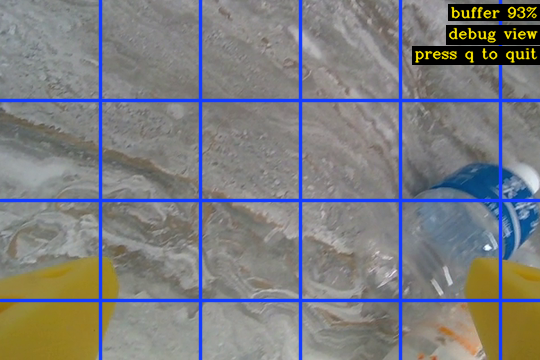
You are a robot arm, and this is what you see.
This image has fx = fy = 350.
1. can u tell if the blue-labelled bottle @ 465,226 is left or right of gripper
right
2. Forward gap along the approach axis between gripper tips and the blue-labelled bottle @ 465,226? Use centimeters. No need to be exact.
10
